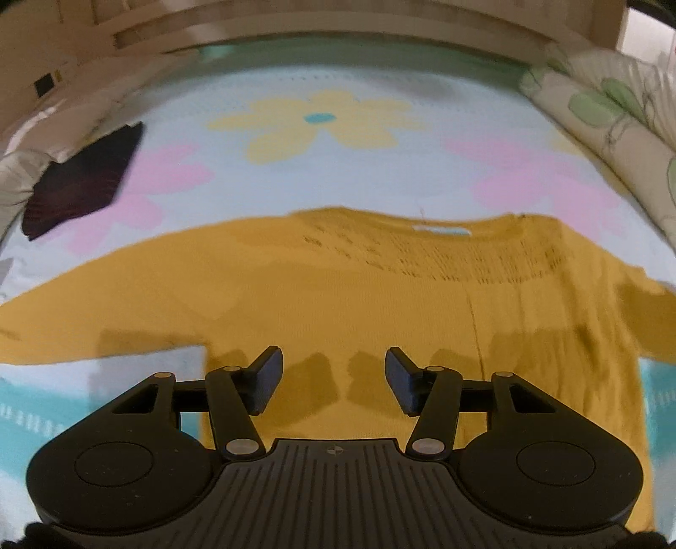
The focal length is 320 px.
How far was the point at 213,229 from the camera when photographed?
10.72 inches

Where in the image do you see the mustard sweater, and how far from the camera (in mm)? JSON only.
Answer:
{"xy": [338, 296], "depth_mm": 231}

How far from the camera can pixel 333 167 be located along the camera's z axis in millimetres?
341

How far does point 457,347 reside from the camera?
0.673 ft

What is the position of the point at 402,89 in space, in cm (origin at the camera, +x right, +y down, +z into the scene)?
(12.3, -36.4, 50.0)

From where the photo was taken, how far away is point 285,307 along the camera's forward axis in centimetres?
22.4

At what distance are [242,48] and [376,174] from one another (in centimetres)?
71.0

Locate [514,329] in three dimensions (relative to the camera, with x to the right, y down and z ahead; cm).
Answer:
(13.5, 3.4, 21.1)

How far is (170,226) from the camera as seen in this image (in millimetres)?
285

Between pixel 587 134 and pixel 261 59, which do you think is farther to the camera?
pixel 261 59

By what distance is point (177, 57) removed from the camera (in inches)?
25.34

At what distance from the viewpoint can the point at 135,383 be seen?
189 mm

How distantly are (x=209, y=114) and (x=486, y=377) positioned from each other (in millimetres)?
525

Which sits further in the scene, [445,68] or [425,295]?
[445,68]

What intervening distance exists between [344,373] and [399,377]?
0.280 ft

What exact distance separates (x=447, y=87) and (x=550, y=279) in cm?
49.9

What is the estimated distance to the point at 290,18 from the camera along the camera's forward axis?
0.648 meters

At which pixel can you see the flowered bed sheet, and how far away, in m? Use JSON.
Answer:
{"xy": [321, 169], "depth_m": 0.338}

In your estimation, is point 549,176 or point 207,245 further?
point 549,176
